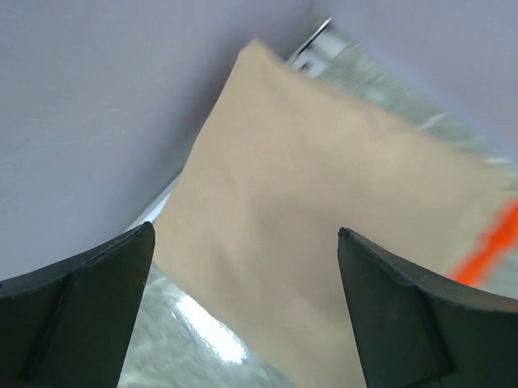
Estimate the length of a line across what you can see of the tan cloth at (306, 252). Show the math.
Physical size ≈ 21.0 cm
Endpoints: (255, 349), (382, 110)
Apparent size = sqrt((382 - 255)^2 + (349 - 110)^2) = 271 px
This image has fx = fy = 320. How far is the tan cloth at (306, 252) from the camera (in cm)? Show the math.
Depth = focal length * physical size / apparent size = 320 * 21.0 / 271 = 24.8 cm
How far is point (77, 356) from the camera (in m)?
0.087
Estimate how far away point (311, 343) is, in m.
0.236
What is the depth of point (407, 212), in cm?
23.3
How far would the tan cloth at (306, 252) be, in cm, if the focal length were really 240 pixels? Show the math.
Depth = focal length * physical size / apparent size = 240 * 21.0 / 271 = 18.6 cm
